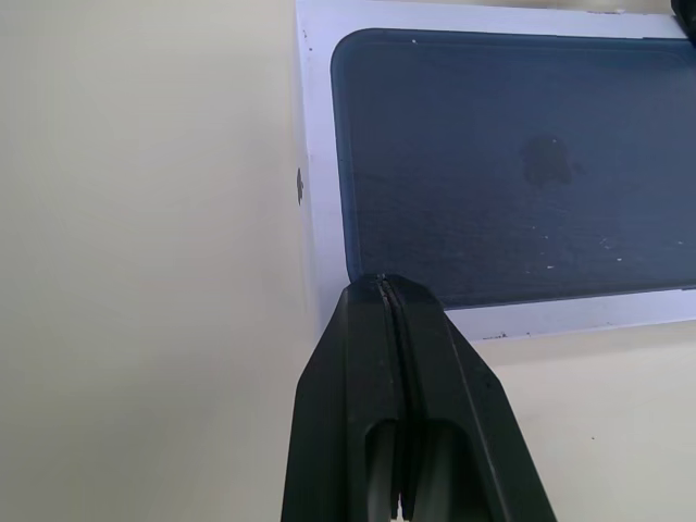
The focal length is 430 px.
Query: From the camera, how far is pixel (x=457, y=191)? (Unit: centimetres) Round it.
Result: I'd estimate 11 centimetres.
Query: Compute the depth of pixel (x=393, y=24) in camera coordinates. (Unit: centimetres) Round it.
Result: The depth is 11 centimetres.
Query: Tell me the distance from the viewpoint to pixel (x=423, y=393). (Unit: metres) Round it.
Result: Around 0.06 metres.
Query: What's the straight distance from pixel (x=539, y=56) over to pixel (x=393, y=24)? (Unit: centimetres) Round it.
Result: Best guess: 4 centimetres.
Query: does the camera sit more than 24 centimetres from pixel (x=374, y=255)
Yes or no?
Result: No.
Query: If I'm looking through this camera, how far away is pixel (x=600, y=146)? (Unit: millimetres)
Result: Around 114 millimetres.
